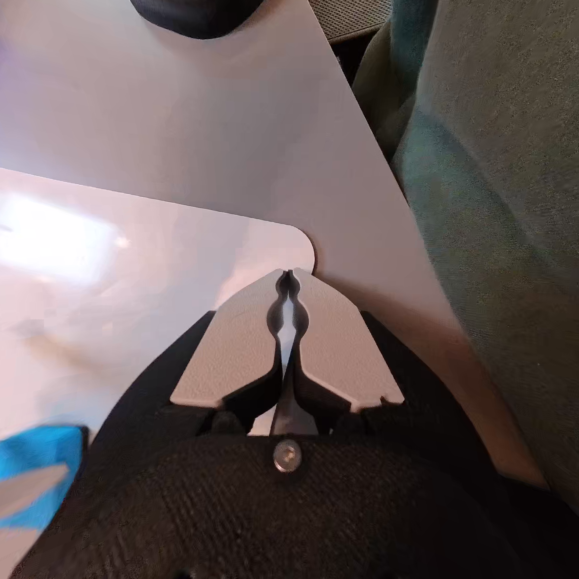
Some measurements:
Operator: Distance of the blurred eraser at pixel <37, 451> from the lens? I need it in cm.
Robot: Estimated at 14.5 centimetres.
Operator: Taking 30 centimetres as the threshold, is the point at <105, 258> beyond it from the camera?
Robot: nope
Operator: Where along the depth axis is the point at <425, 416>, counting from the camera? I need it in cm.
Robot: It's 6.1 centimetres away.
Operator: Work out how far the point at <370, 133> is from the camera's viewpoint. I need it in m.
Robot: About 0.150 metres from the camera.
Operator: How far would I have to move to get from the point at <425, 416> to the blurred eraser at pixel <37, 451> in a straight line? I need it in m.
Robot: That's roughly 0.213 metres.
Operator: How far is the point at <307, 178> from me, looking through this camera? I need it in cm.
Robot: Estimated at 15.5 centimetres.
